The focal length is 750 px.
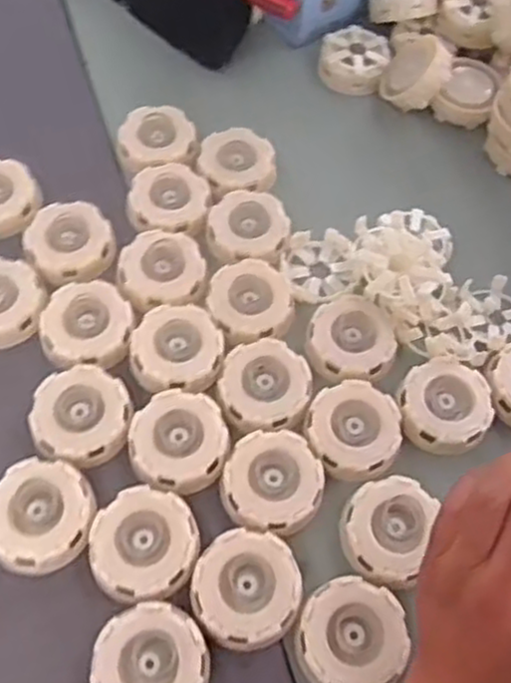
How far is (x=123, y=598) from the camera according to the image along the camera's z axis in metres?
0.440

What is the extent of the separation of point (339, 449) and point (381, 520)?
0.168 ft

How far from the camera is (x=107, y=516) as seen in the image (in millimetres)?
449

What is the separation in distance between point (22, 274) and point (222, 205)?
15.2cm

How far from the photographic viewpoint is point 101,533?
0.445 m

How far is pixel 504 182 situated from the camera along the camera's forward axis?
616 millimetres

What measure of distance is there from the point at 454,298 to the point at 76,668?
344mm

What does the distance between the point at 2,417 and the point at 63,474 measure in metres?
0.118

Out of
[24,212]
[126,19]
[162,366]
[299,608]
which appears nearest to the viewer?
[299,608]

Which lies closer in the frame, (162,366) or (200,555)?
(200,555)

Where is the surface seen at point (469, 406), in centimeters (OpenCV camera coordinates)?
(14.1, 4.2, 50.0)

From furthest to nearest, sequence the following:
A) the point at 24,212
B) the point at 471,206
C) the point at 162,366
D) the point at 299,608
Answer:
the point at 471,206 → the point at 24,212 → the point at 162,366 → the point at 299,608

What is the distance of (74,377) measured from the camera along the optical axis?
0.488 meters

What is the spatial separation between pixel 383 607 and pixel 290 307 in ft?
0.659

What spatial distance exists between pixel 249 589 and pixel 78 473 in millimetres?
123

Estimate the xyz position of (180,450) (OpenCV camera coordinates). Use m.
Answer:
(-0.046, 0.066, 0.473)

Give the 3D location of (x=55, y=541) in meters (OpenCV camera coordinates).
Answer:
(-0.115, 0.114, 0.446)

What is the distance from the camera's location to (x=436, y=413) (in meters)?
0.501

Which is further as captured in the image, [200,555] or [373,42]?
[373,42]

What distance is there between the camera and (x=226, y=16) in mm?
652

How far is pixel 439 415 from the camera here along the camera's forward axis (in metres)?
0.500

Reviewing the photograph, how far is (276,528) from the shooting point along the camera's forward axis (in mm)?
457

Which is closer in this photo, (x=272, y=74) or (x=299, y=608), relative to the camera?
(x=299, y=608)
